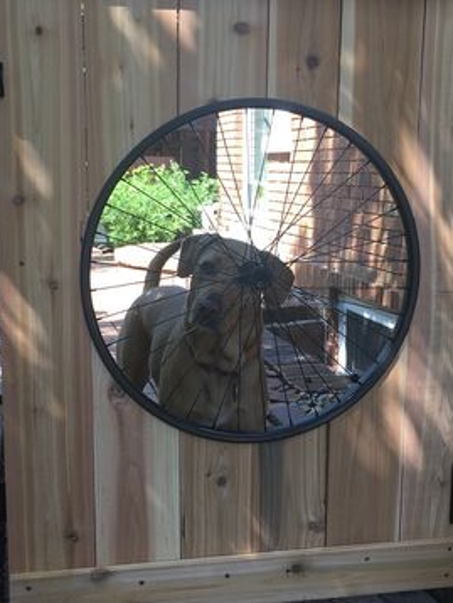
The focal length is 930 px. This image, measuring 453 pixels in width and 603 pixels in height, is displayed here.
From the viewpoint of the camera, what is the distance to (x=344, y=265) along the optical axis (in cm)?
317

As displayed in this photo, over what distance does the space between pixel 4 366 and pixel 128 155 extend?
2.02 feet

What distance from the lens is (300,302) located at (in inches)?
110

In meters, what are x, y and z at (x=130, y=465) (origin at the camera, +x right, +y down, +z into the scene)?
(-0.25, 0.43, 2.45)

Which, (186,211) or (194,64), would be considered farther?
(186,211)

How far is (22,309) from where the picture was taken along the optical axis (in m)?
2.35

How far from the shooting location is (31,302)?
235cm

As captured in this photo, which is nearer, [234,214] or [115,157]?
[115,157]

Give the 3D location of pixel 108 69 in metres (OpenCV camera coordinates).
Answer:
(-0.29, -0.57, 2.31)

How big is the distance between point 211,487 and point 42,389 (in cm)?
53

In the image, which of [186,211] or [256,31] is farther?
[186,211]

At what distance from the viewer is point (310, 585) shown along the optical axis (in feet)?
8.61

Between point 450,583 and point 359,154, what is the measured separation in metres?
1.28

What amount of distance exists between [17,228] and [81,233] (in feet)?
0.51

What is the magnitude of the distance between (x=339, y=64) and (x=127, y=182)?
26.1 inches

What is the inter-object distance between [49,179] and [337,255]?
1.24 m

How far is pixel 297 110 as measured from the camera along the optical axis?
2.42 meters

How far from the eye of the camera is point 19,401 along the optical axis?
7.80 feet

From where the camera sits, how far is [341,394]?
2687 millimetres

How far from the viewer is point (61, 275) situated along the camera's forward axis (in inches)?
92.4

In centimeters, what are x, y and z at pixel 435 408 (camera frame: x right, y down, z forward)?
(59, 30, 263)
